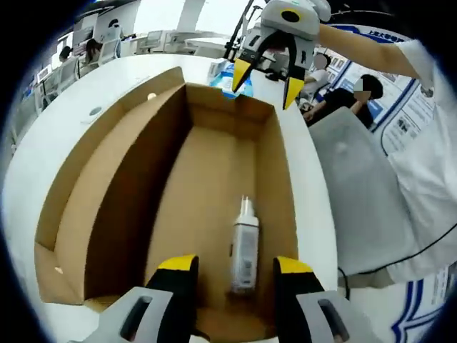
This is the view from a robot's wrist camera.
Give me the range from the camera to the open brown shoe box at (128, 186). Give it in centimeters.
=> about 11.5cm
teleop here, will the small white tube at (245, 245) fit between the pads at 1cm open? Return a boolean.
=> false
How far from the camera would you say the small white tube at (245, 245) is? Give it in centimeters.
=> about 15.4cm
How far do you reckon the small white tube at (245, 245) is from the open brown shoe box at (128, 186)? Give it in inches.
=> about 5.2in
